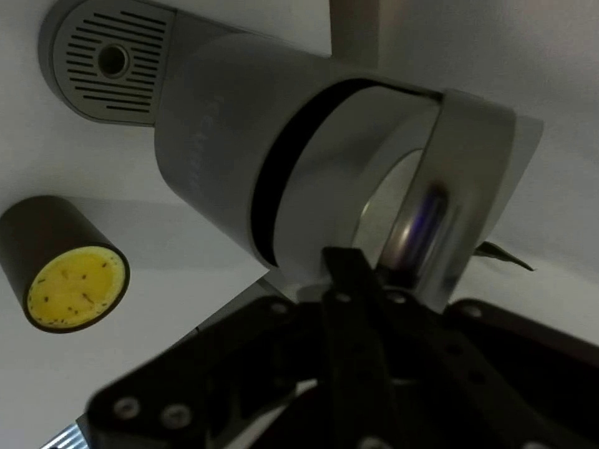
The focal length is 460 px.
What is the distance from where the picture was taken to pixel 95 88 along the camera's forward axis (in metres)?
0.381

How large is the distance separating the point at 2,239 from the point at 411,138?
363 mm

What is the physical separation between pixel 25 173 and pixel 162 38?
0.173 meters

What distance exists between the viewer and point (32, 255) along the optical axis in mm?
356

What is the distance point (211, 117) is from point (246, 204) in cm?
5.8

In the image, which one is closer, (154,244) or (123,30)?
(123,30)

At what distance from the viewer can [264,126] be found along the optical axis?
0.731 ft

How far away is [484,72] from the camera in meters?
0.693

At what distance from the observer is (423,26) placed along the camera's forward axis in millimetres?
713

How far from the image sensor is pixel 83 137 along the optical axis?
16.46 inches

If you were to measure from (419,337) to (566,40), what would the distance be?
0.634 metres

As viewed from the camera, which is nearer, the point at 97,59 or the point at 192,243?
the point at 97,59

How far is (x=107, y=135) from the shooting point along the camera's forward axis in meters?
0.435

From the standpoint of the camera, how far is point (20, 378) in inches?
19.59

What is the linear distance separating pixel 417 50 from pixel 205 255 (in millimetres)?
464

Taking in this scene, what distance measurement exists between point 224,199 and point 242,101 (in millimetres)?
52

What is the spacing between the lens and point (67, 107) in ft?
1.296

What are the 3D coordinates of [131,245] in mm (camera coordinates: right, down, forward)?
(-196, 24, 521)

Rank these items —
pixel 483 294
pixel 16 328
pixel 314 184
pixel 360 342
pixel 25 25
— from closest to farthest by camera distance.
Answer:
pixel 360 342 → pixel 314 184 → pixel 25 25 → pixel 16 328 → pixel 483 294

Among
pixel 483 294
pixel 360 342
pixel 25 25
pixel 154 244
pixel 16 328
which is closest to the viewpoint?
pixel 360 342

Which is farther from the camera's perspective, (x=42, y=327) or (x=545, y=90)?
(x=545, y=90)

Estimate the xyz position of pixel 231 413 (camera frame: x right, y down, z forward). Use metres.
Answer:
(-0.016, 0.043, 0.103)

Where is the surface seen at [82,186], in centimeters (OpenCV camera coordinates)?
(-21.6, -3.8, 44.2)
